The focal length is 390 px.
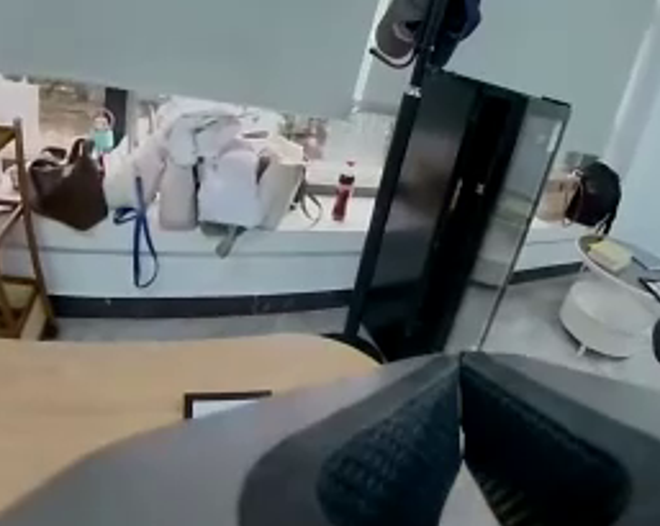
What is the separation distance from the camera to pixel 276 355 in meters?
0.832

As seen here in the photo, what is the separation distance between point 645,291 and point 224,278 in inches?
63.05

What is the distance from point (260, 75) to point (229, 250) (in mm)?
583

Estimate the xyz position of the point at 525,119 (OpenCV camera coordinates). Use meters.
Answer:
(0.457, -0.333, 0.795)

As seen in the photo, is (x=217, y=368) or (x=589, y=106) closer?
(x=217, y=368)

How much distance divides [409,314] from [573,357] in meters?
0.860

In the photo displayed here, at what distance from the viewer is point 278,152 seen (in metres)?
1.309

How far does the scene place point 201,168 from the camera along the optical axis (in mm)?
1207

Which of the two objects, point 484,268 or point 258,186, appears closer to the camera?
point 484,268

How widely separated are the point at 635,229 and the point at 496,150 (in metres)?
2.088

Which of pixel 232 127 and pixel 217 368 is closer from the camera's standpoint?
pixel 217 368

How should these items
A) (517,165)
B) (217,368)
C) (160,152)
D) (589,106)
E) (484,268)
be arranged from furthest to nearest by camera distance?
(589,106)
(160,152)
(484,268)
(517,165)
(217,368)

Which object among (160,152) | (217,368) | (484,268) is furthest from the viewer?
(160,152)

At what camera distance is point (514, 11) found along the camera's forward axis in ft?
4.080

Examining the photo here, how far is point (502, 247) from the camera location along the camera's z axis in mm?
1110

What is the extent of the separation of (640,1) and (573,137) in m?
0.930

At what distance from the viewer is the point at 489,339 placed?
1610mm

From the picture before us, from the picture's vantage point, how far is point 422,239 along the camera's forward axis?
118.6 centimetres

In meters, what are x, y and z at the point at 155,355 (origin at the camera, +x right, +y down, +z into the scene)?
(-0.333, 0.182, 0.774)

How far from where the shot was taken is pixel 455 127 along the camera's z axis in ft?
3.237

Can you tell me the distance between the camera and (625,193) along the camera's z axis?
192.5 cm

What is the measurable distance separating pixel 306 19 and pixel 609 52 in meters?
1.650

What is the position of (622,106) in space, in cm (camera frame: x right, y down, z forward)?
(173.7, -88.5, 174.7)
